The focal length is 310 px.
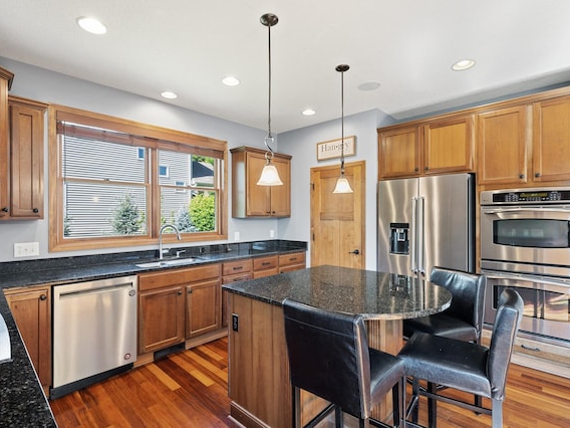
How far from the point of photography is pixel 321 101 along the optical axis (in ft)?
11.9

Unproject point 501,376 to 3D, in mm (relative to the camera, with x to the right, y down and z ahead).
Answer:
(1035, 777, 1495)

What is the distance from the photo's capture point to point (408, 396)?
244 centimetres

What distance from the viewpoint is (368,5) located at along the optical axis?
77.8 inches

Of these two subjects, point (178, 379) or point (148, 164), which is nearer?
point (178, 379)

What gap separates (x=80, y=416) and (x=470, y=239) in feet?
12.2

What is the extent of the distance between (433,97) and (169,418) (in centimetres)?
402

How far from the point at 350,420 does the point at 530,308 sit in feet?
6.97

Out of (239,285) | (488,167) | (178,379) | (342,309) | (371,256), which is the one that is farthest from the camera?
(371,256)

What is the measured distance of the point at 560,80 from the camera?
3100 mm

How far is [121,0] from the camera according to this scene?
188 centimetres

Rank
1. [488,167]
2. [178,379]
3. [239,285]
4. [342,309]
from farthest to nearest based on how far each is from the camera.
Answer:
[488,167] → [178,379] → [239,285] → [342,309]

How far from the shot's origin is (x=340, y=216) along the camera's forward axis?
4.27m

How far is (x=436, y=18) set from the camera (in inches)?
83.5

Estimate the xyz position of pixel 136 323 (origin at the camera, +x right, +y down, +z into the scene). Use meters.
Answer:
(-1.38, 1.02, 2.83)

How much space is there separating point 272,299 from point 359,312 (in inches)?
20.0

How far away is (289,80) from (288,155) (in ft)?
5.91

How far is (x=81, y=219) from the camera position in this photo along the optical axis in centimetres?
307

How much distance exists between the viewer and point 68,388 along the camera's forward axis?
2.45 meters

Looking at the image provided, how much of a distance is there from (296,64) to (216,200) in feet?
7.25

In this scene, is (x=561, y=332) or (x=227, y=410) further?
(x=561, y=332)

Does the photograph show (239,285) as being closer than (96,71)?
Yes

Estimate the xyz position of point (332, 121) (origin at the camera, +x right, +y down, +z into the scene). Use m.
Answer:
(0.67, -1.30, 4.33)
